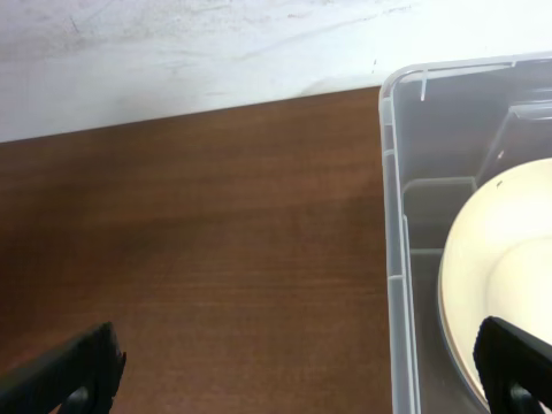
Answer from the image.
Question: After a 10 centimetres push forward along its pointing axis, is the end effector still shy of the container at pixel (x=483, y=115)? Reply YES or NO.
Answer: YES

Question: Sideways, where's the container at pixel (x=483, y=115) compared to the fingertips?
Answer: right by 13.8 centimetres

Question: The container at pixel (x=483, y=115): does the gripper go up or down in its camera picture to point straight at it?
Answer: up

